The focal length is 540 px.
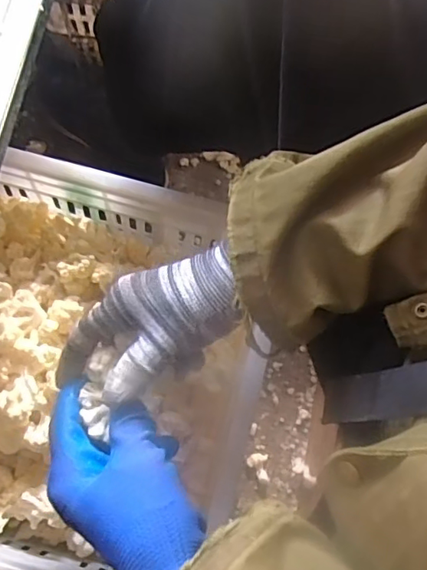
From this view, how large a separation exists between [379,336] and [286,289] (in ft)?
0.28

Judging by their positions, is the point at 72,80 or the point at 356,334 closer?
the point at 356,334

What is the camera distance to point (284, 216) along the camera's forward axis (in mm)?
327

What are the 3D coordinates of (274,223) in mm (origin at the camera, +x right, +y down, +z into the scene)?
(37, -37, 327)

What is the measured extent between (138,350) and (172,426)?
194 mm

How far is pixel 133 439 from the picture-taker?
1.113 ft

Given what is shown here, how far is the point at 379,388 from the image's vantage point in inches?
12.79

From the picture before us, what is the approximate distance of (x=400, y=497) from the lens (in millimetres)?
275

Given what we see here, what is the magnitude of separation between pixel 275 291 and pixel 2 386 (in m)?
0.29

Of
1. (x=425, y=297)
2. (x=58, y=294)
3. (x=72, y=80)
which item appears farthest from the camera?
(x=72, y=80)

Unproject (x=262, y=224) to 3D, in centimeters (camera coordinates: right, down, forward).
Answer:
(2.9, -3.7, 32.9)

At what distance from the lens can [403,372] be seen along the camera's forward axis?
0.31 m

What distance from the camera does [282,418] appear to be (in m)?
0.72

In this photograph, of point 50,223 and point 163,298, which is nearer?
point 163,298

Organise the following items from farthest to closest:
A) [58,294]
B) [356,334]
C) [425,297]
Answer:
[58,294] > [356,334] > [425,297]

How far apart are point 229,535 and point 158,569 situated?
0.04m

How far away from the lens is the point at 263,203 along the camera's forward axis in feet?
1.08

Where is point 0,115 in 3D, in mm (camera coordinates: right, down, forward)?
(-128, -101, 320)

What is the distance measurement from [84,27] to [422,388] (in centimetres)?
70.2

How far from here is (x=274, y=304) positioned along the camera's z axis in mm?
337

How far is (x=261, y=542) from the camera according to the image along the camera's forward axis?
305 mm

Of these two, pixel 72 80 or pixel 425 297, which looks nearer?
pixel 425 297

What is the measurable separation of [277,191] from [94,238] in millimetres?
282
